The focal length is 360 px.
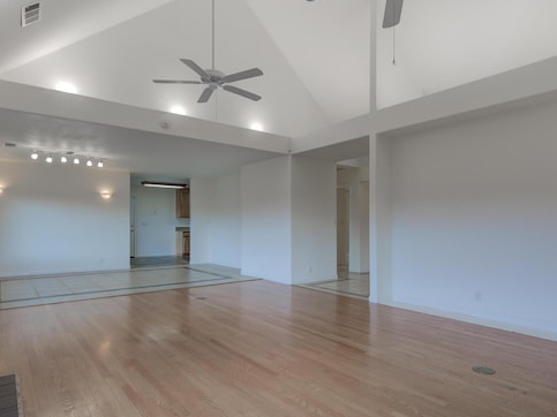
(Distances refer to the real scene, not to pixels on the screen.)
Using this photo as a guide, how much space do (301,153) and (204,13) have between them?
3.32m

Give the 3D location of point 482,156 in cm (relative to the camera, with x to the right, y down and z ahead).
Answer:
(261, -67, 450)

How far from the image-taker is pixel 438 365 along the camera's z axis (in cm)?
302

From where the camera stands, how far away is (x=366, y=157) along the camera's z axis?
801cm

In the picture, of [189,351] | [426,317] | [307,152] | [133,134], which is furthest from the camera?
[307,152]

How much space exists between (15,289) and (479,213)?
7763mm

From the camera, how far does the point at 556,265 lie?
3.76m

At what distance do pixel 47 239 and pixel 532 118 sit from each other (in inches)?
387

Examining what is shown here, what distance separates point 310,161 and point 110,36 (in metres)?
4.25

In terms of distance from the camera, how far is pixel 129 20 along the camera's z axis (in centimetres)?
649

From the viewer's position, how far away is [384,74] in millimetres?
7570

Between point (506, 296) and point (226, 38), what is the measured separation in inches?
273

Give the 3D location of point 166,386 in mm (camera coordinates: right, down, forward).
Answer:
(-841, 1348, 2712)

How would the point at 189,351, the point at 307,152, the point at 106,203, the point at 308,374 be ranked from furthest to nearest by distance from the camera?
the point at 106,203 > the point at 307,152 > the point at 189,351 > the point at 308,374

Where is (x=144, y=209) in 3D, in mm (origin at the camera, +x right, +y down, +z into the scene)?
(-4902, 39, 13473)

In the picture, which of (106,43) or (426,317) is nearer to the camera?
(426,317)

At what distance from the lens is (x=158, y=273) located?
8811mm

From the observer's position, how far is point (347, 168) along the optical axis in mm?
9574

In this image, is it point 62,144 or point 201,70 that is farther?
point 62,144

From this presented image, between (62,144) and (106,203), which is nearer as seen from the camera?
(62,144)

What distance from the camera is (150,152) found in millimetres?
7303

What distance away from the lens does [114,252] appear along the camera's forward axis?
379 inches

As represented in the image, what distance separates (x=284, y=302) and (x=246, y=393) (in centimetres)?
305
